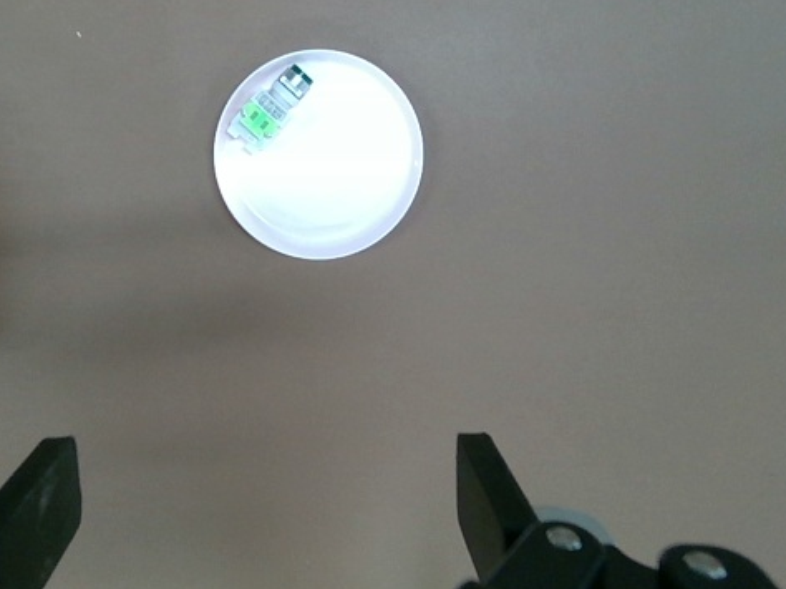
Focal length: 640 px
Operator: Determine the physical width of the pink plate.
Robot: Side to side, the width of the pink plate is about 7.3 inches.
Operator: camera to the pink plate distance pls
Robot: The pink plate lies at roughly 22.9 inches from the camera.
